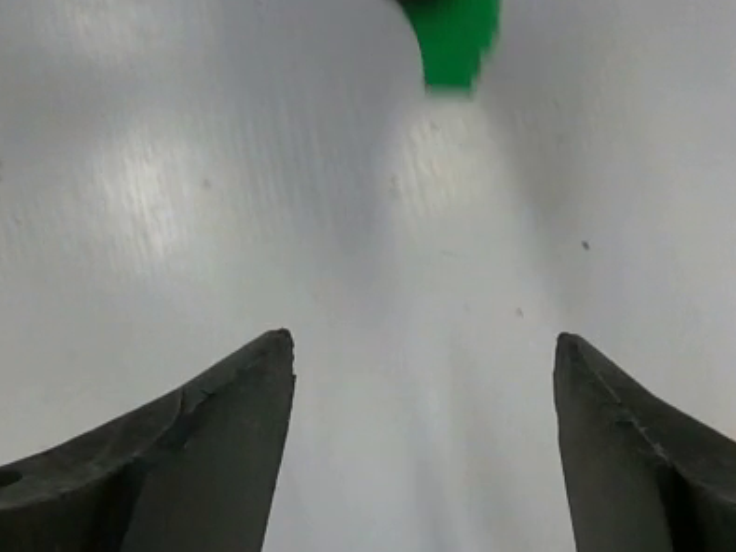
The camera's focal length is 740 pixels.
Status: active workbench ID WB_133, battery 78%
Work out how far the point at (457, 19) is from the camera's viewpoint. Round it. Answer: roughly 5 inches
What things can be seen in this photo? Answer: Two dark gripper fingers, a pale, shiny surface with a few small specks, and part of a green object at the top edge.
Which is further off, point (163, 450) or point (645, 137)? Answer: point (645, 137)
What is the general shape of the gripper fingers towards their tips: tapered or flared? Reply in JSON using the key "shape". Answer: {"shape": "tapered"}
For the log: distance between the point at (457, 19) and point (692, 185)? Round it. Answer: roughly 9 inches
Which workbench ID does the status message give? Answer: WB_133
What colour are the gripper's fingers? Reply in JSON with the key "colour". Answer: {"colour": "dark grey"}
does point (692, 185) sit further than 8 inches away from the lens Answer: yep
